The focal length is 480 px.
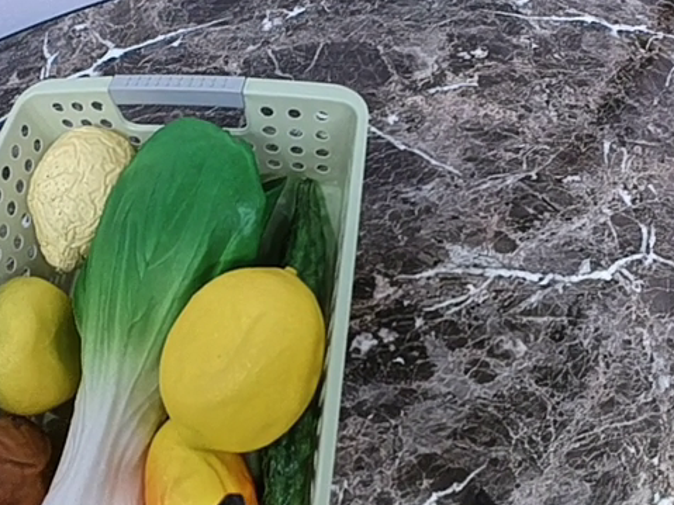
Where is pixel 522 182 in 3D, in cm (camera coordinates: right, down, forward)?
(12.8, -4.9, 31.4)

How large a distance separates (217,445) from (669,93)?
0.459 meters

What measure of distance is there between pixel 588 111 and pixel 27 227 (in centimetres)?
41.6

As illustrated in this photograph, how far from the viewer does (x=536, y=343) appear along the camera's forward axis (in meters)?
0.270

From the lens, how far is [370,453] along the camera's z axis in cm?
24.6

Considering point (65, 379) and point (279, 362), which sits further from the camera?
point (65, 379)

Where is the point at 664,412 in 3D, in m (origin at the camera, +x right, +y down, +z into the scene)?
(0.212, 0.103, 0.251)

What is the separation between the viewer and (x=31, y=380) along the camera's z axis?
201 mm

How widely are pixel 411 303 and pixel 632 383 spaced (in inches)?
6.08

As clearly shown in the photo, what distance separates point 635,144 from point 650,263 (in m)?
0.106

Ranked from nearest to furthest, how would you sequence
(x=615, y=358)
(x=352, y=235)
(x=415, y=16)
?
(x=352, y=235) < (x=615, y=358) < (x=415, y=16)

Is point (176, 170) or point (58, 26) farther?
point (58, 26)

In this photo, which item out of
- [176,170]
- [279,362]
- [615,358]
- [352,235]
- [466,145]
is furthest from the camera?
[466,145]

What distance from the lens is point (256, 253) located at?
0.794ft

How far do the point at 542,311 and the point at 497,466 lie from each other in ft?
0.322

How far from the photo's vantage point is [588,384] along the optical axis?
0.852 feet

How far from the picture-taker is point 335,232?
0.293 m

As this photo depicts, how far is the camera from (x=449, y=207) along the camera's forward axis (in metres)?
0.305

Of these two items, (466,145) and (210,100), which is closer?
(210,100)

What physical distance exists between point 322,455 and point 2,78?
1.421 ft

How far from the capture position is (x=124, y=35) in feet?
1.214

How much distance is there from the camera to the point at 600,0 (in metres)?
0.408

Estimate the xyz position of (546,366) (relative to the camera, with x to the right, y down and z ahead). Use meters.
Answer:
(0.125, 0.068, 0.265)
